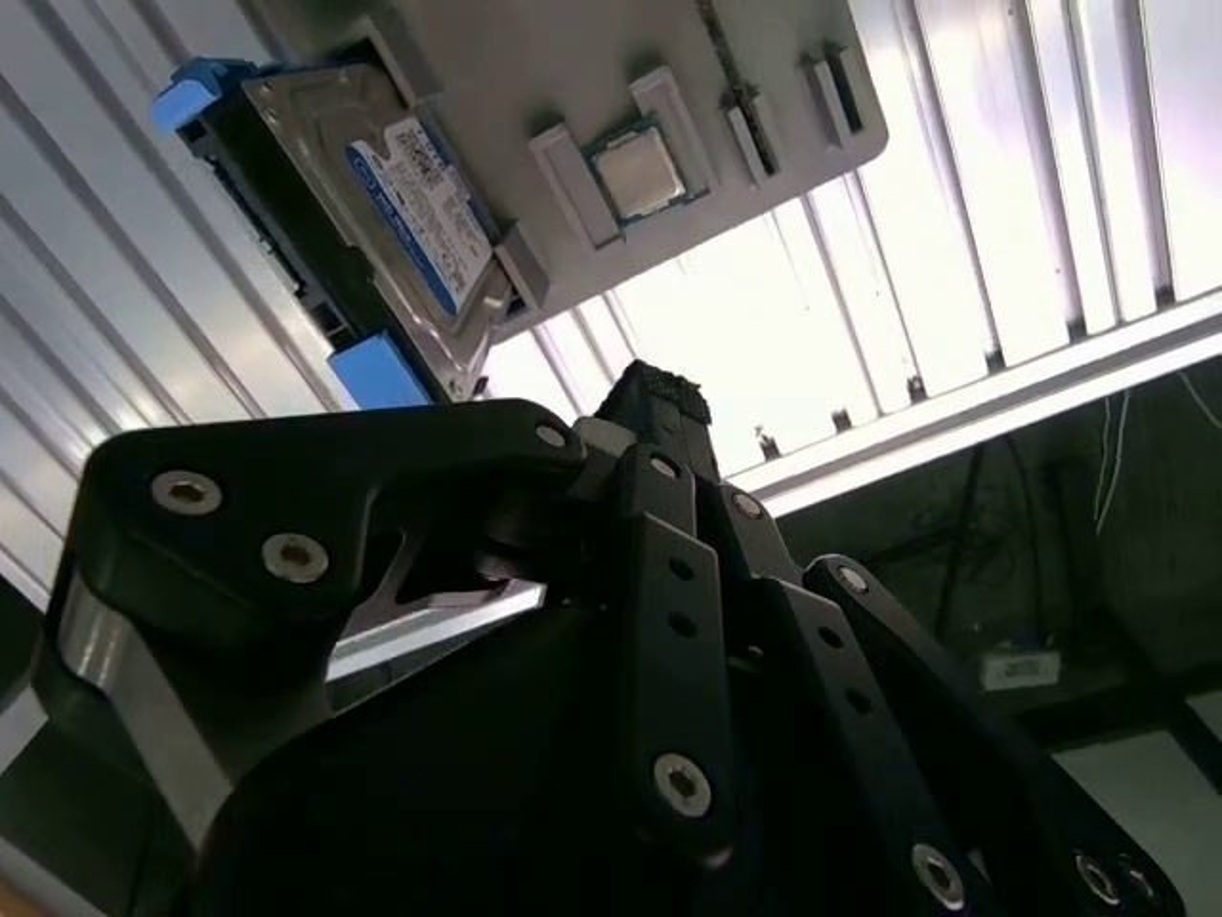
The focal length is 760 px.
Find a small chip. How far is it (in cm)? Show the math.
Location: (638, 172)
Opposite edges: (621, 138), (657, 210)
Size in the image = sqrt((657 - 621)**2 + (210 - 138)**2) = 80 px
True size ~ 3.3 cm
Distance = focal length * true size / size in the image = 760 * 3.3 / 80 = 31.4 cm
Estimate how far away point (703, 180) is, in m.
0.32
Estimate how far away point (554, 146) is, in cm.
31.8
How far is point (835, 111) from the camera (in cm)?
29.6
